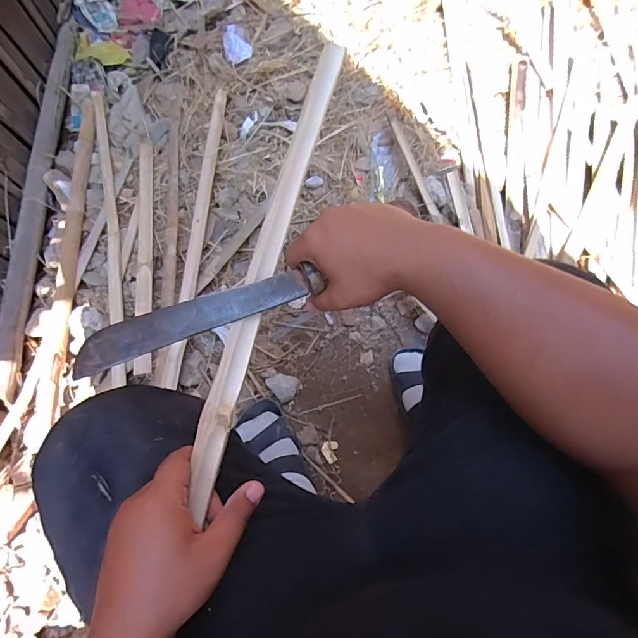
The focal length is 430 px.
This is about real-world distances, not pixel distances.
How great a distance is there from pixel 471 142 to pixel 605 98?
1.085 ft

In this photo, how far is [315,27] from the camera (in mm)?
1055

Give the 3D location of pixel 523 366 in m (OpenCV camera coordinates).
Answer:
(0.134, 0.031, 0.284)

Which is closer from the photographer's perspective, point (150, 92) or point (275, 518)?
point (275, 518)

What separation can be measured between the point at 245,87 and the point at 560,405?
99.3cm

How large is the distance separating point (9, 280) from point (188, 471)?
68.5cm

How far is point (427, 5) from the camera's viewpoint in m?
1.033

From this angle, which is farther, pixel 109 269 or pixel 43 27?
pixel 43 27

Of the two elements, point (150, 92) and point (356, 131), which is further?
point (150, 92)

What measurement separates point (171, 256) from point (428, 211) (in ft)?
1.650

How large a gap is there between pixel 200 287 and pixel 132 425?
462mm

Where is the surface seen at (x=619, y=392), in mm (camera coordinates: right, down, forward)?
(175, 43, 252)

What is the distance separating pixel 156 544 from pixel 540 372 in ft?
0.936

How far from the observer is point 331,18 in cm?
106.7

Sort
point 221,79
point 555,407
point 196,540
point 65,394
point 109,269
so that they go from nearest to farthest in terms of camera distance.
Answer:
point 555,407 < point 196,540 < point 65,394 < point 109,269 < point 221,79

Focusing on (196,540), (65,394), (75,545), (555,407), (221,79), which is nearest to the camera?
(555,407)

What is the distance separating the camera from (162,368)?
74.8 cm

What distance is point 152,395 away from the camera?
0.416 m

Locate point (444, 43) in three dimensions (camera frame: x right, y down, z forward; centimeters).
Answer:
(28.3, -61.9, 97.3)

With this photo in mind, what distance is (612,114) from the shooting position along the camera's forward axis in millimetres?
909

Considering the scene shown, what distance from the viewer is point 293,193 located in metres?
0.432

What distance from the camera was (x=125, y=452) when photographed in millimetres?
370

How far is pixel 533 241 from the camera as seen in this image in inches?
31.60
